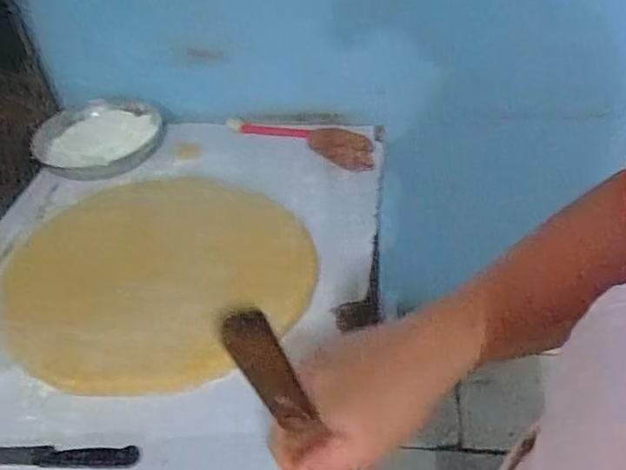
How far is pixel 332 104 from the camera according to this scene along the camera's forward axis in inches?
49.00

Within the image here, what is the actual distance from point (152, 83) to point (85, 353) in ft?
2.17

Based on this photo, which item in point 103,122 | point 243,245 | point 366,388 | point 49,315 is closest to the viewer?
point 366,388

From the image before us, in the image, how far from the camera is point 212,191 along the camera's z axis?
101.5 cm

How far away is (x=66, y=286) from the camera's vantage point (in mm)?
816

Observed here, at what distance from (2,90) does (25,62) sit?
0.08 meters

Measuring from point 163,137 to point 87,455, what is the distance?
2.480ft

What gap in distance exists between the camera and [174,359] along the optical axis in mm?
732

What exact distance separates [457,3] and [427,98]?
0.820 ft

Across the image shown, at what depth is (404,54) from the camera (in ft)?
3.61

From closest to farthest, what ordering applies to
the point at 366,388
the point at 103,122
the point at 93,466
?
the point at 366,388 < the point at 93,466 < the point at 103,122

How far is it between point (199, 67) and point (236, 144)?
0.17m

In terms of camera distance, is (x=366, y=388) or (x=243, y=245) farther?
(x=243, y=245)

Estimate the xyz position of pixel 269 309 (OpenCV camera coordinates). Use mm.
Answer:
(-63, 107, 816)

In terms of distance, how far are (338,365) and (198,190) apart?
0.70 m

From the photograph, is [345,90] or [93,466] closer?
[93,466]

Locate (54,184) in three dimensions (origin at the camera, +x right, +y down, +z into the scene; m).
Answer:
(-0.478, -0.092, 1.051)

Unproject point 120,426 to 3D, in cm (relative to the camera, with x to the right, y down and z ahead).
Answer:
(-23.7, 23.6, 70.0)

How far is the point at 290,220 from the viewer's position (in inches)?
37.45

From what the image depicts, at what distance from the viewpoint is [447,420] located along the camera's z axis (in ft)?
1.14

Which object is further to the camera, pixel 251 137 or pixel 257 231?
pixel 251 137

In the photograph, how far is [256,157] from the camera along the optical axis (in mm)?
1136

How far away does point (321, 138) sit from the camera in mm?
1139
